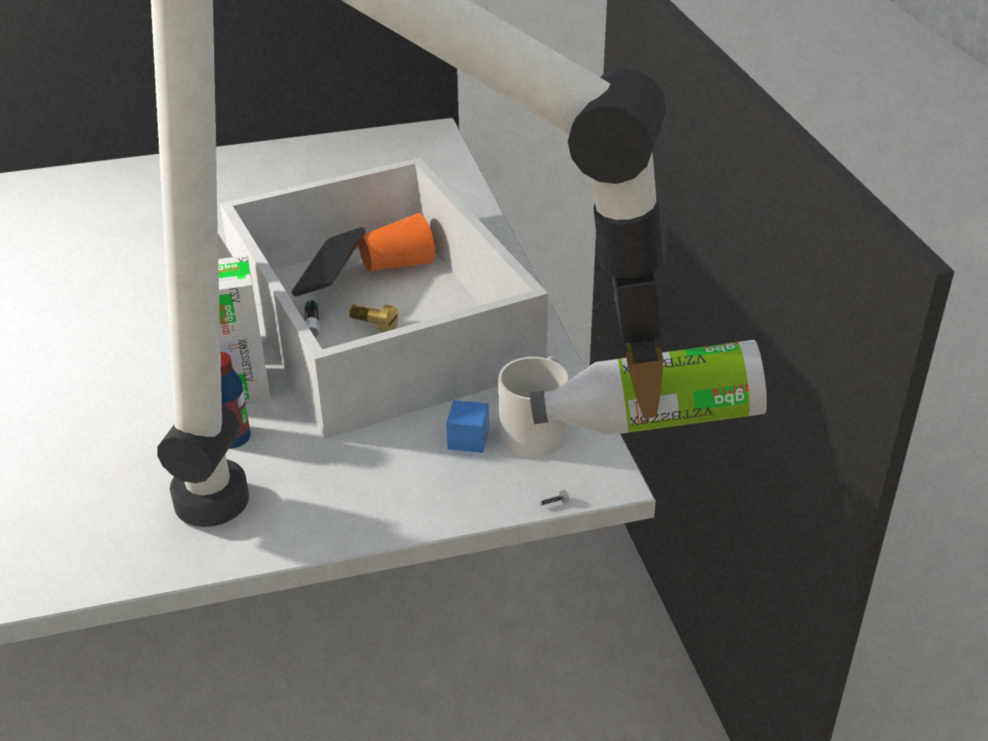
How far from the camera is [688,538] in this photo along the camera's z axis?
83.84 inches

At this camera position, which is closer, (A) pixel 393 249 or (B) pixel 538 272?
(A) pixel 393 249

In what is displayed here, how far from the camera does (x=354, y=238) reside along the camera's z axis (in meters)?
1.67

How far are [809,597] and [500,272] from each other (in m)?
0.63

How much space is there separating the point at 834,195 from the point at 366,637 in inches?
50.90

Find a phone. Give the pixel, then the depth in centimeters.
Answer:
(328, 262), 163.7 centimeters

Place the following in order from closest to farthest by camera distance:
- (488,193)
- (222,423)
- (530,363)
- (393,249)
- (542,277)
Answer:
(222,423) < (530,363) < (393,249) < (488,193) < (542,277)

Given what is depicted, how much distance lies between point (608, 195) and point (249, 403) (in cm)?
70.5

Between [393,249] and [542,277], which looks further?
[542,277]

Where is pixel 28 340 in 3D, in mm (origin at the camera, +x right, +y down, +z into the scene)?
(-624, -40, 1602)

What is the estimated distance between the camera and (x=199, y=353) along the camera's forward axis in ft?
3.89

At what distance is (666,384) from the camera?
106.0 centimetres

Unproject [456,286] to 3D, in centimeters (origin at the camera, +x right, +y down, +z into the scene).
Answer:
(-5.3, -11.9, 169.1)

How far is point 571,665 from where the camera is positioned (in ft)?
7.29

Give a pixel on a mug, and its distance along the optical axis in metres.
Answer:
(519, 410), 1.365 metres

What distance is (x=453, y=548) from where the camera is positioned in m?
1.31

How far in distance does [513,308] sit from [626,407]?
1.358 feet

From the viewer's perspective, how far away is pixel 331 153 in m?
2.02

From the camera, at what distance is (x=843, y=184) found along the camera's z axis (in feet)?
4.58
